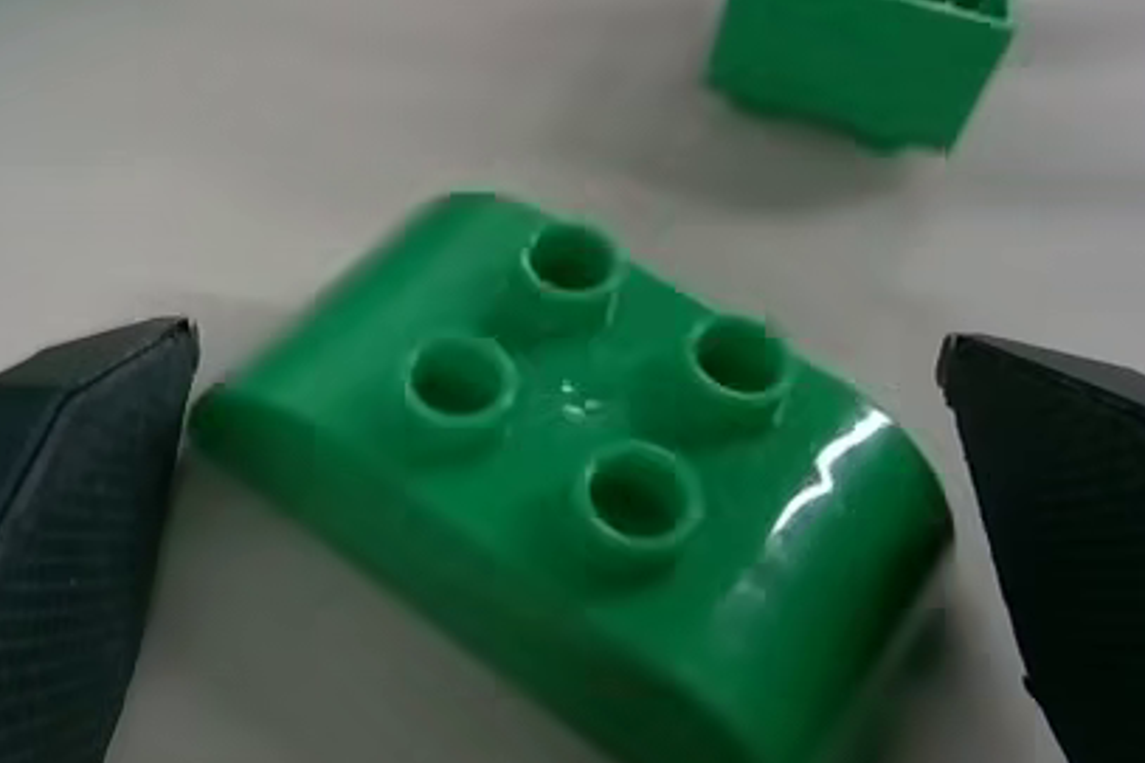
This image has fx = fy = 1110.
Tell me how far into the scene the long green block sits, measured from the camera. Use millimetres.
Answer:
approximately 89 mm
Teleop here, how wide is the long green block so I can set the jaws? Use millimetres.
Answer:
approximately 36 mm
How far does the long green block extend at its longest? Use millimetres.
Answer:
approximately 57 mm
